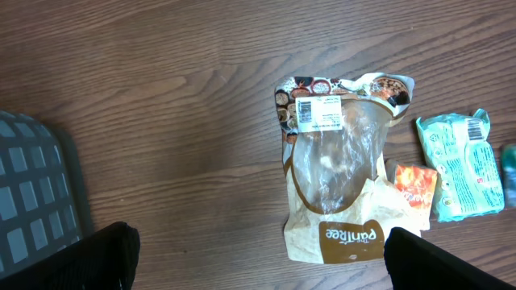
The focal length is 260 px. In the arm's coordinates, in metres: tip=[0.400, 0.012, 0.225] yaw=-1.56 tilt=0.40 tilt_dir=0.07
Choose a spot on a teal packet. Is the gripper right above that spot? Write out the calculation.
Teal packet: pixel (468, 196)
Where the gripper would land: (262, 163)
Error right in the image: about 0.232 m
Error up in the image: about -0.032 m
Image right, in the arm's axes = (cos(yaw), sin(yaw)) = (cos(-1.56), sin(-1.56)) = (0.011, -1.000)
Image up, in the arm's axes = (-sin(yaw), cos(yaw)) = (1.000, 0.011)
Move = error right * image right + error up * image up = 0.232 * (0.011, -1.000) + (-0.032) * (1.000, 0.011) = (-0.029, -0.232) m
Target = tip + move = (0.400, 0.012) + (-0.029, -0.232) = (0.371, -0.220) m
Length of the move = sqrt((-0.029)^2 + (-0.232)^2) = 0.234 m
Lined up (within 0.02 m)? 0.234 >= 0.02, so no
